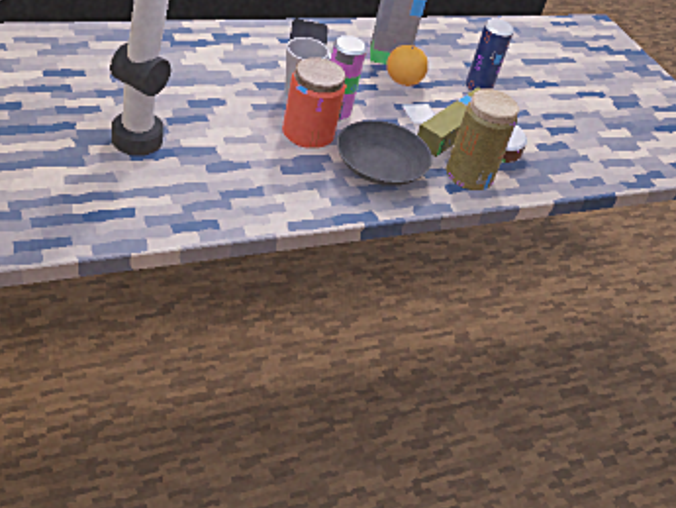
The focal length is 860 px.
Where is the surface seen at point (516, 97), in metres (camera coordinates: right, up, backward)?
(0.331, 0.291, -1.551)

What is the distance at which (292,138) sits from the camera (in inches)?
51.84

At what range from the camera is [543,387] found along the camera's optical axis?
1980mm

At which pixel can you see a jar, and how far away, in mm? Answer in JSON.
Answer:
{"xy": [314, 102], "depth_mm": 1260}

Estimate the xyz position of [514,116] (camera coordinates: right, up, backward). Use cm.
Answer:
(26.1, 20.3, -123.8)

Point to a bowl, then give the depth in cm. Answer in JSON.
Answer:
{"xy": [383, 152], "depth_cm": 135.0}

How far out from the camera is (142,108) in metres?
1.196

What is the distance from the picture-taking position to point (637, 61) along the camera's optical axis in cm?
174.1

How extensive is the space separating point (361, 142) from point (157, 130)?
1.043ft

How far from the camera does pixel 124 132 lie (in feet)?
3.998

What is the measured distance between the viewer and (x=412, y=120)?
1.429 metres

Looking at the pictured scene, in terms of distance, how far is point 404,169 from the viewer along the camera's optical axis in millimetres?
1329

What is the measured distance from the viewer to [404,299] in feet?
6.869

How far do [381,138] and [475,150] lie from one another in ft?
0.542
